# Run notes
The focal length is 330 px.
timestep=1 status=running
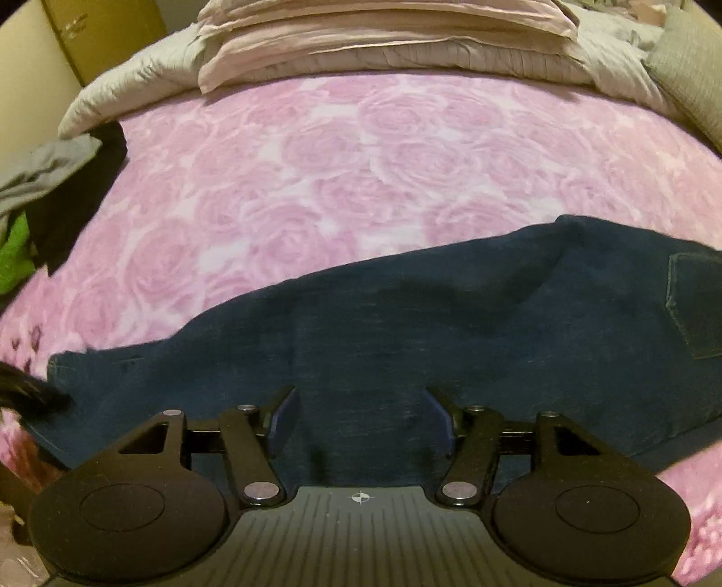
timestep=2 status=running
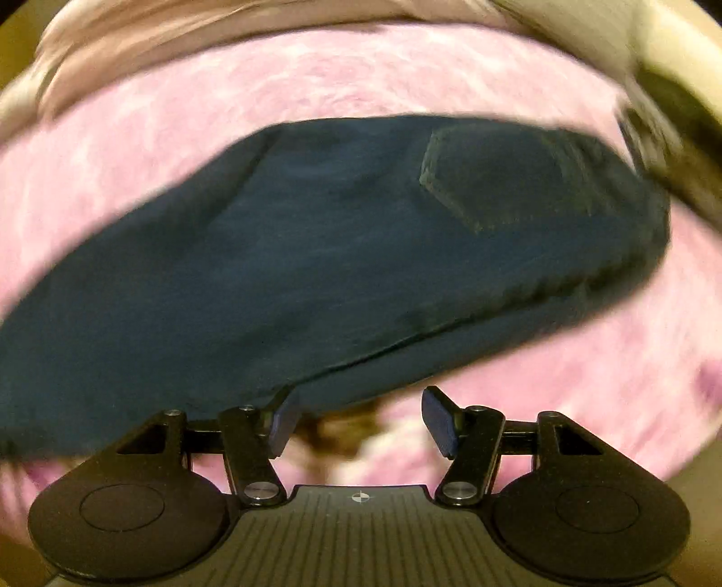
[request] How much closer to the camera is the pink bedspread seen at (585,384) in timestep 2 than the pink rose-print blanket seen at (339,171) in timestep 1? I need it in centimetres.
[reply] 19cm
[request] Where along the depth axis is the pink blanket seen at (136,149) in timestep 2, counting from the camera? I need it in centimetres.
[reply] 33cm
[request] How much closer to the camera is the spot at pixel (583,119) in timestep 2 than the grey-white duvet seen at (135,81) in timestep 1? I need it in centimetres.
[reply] 20cm
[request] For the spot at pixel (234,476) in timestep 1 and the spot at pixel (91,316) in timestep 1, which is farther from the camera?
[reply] The spot at pixel (91,316) in timestep 1
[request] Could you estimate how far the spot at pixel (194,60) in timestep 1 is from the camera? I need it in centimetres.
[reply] 51cm
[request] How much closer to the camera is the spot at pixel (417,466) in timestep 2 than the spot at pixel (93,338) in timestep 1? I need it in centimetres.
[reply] 12cm
